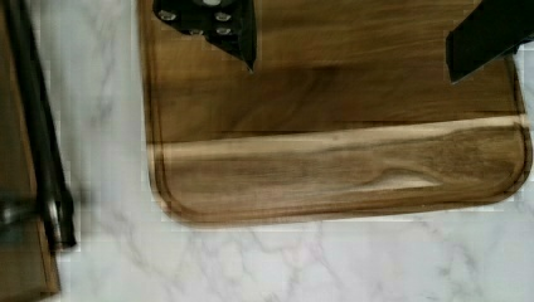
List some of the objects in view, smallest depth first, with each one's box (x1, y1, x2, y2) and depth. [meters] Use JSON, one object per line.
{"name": "wooden cutting board", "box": [0, 0, 59, 302], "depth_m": 0.343}
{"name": "wooden cutting board", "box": [139, 0, 531, 225], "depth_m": 0.405}

